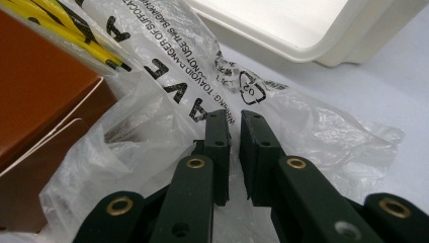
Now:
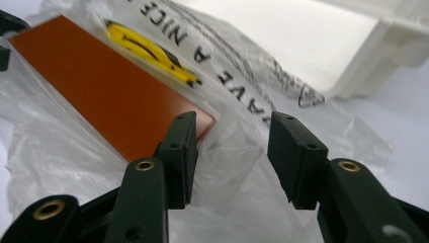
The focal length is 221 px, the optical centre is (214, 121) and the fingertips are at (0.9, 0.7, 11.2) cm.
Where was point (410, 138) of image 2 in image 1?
[418, 121]
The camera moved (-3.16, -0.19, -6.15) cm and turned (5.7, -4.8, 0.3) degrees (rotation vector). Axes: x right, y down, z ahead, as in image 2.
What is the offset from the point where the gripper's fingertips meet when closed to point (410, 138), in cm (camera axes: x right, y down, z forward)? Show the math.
Same point in image 1: (418, 121)
Lens distortion: small
Without the rotation = (418, 121) rotated by (-5.7, 4.8, -0.3) degrees = (456, 143)
Disparity in x = 456 − 410 = 46 px
Pixels from centre = 456 − 214 = 242 px
Depth = (focal length × move right − pixels from centre × move ahead) ÷ disparity = (221 × (-3.16) − 242 × (-6.15)) ÷ 46 = (-698.36 − (-1488.3)) ÷ 46 = 789.94 ÷ 46 = 17.2 cm
Right of the camera ≈ 15.5 cm
Down from the camera ≈ 1.3 cm
From the fingertips = (right, down, depth) − fingertips = (15.5, 1.3, 17.2) − (0.9, 0.7, 11.2) = (14.6, 0.6, 6.0) cm
Is that point where the fingertips would close? no
